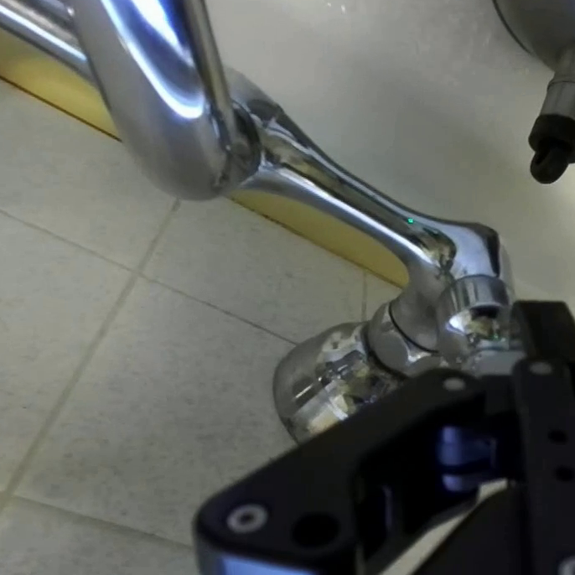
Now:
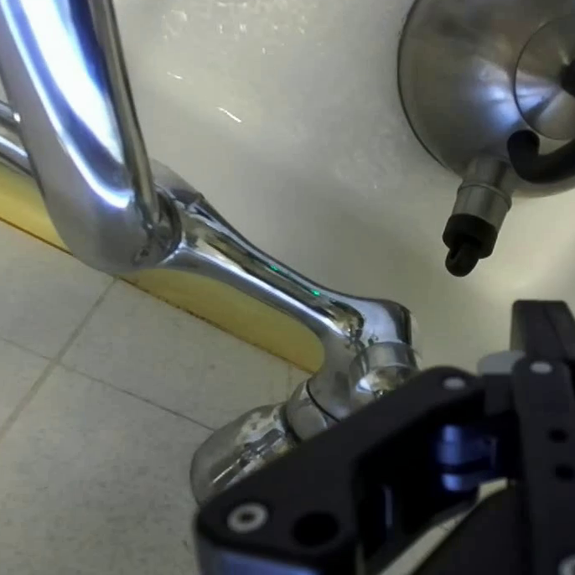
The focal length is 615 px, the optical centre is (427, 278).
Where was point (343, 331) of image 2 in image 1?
[433, 261]
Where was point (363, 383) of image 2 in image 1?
[454, 322]
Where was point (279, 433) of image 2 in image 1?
[360, 355]
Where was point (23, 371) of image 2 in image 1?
[107, 284]
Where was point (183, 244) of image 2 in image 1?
[264, 163]
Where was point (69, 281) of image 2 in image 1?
[144, 184]
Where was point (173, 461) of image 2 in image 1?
[256, 376]
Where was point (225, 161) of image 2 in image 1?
[294, 47]
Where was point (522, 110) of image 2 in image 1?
out of view
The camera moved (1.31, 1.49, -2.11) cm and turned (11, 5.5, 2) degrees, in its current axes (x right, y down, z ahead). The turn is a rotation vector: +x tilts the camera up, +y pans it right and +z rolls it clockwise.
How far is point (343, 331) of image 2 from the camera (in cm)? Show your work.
Same point in image 1: (433, 261)
Lens distortion: small
Without the rotation = (433, 261) rotated by (-11, -5.5, -2) degrees = (375, 381)
Parallax in y = 381 - 331 = 50 px
Pixels from centre = 381 - 278 = 103 px
Depth = (focal length * move down - pixels from centre * move ahead) / parallax = (615 * 1.49 - 103 * (-2.11)) / 50 = (916.35 - (-217.33)) / 50 = 1133.68 / 50 = 22.7 cm
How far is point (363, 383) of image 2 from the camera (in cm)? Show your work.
Same point in image 1: (454, 322)
Lens distortion: small
Without the rotation = (454, 322) rotated by (-11, -5.5, -2) degrees = (398, 444)
Parallax in y = 444 - 383 = 61 px
Pixels from centre = 444 - 278 = 166 px
Depth = (focal length * move down - pixels from centre * move ahead) / parallax = (615 * 1.49 - 166 * (-2.11)) / 61 = (916.35 - (-350.26)) / 61 = 1266.61 / 61 = 20.8 cm
